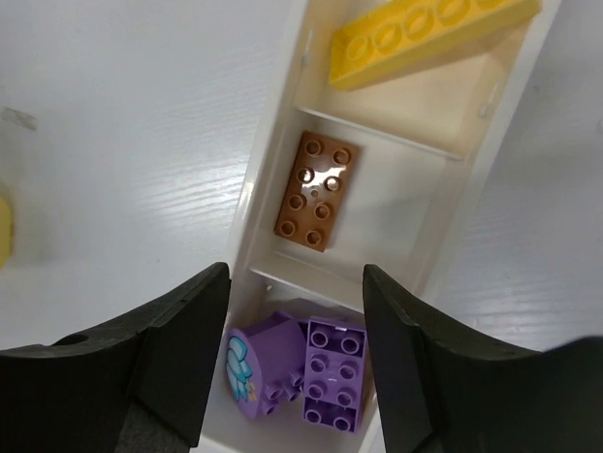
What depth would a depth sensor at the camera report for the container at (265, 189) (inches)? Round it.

7 in

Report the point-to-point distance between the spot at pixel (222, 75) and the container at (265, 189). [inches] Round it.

4 in

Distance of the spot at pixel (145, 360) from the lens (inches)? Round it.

3 in

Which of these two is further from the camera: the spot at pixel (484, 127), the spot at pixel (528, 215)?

the spot at pixel (528, 215)

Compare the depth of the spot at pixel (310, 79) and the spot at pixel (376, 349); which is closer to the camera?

the spot at pixel (376, 349)

